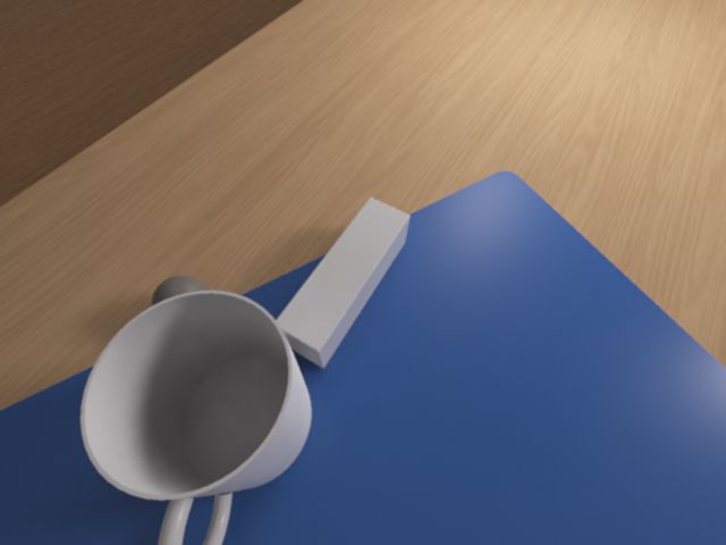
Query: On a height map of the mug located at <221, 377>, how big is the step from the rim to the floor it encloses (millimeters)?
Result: about 109 mm
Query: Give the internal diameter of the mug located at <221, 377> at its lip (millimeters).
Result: about 95 mm
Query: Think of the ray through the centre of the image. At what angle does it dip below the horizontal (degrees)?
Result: about 60 deg
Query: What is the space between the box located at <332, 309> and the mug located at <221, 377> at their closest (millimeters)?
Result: about 11 mm
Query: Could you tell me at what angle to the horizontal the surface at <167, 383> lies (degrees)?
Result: about 89 deg
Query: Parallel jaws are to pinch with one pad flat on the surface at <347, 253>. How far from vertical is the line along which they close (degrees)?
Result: about 0 deg
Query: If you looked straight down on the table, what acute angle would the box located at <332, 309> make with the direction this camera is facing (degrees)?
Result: about 29 deg
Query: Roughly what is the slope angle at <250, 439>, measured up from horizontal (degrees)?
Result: about 0 deg
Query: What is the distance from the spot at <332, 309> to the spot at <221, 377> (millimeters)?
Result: about 104 mm
